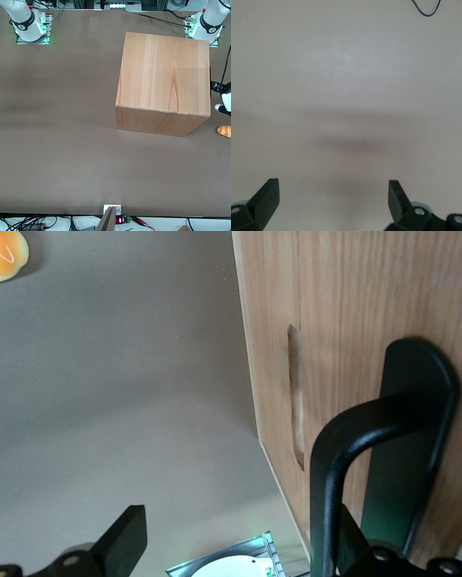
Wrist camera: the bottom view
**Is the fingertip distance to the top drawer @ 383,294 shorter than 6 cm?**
no

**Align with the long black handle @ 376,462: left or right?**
right

